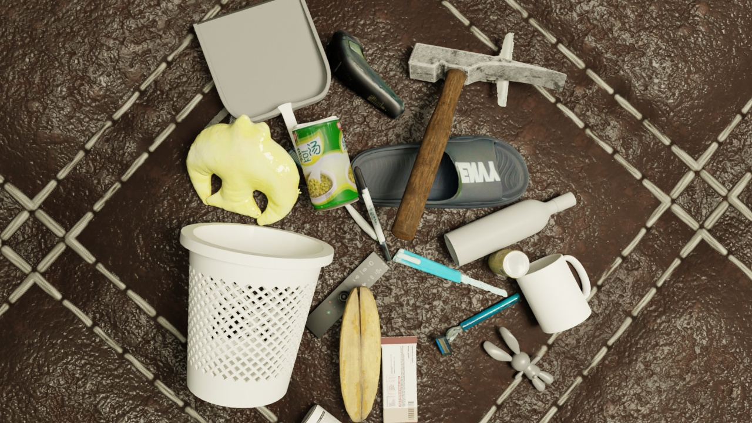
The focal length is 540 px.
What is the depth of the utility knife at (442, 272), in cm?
80.0
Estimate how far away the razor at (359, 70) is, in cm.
79.4
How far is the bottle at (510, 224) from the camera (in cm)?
78.9
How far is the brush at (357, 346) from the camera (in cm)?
77.2
